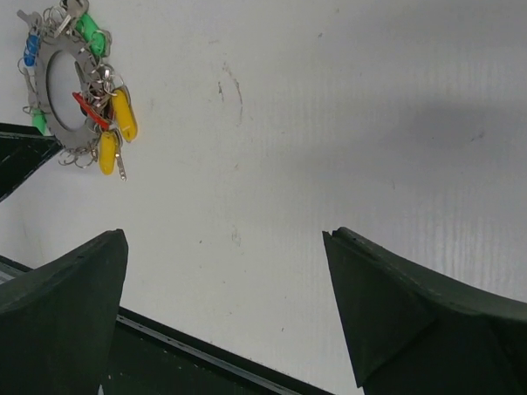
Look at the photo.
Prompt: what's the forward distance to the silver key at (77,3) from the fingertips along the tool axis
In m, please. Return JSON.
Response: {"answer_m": 0.293}

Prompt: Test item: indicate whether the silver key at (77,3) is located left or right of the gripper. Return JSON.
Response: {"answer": "left"}

